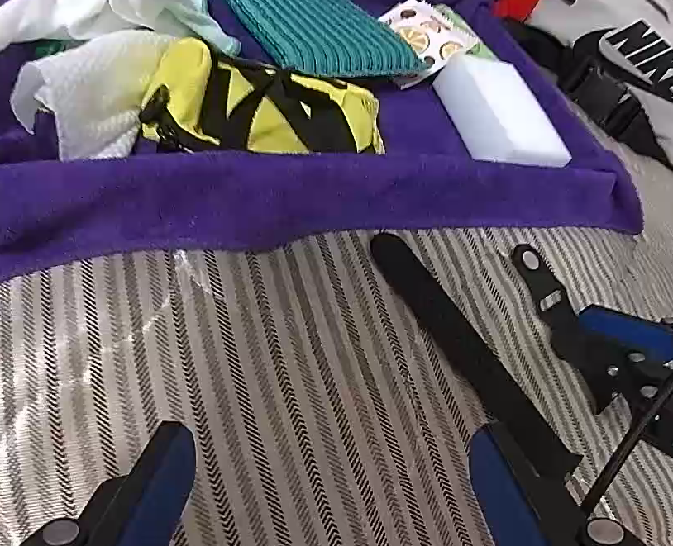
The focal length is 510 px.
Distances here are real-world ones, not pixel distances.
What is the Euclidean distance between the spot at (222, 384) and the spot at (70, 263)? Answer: approx. 7.1 cm
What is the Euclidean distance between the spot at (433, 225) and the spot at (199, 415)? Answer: approx. 13.8 cm
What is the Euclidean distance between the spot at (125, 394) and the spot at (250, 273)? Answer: approx. 6.5 cm
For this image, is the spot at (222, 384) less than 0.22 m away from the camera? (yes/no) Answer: yes
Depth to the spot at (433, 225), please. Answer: approx. 23.5 cm
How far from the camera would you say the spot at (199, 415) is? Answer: approx. 15.4 cm
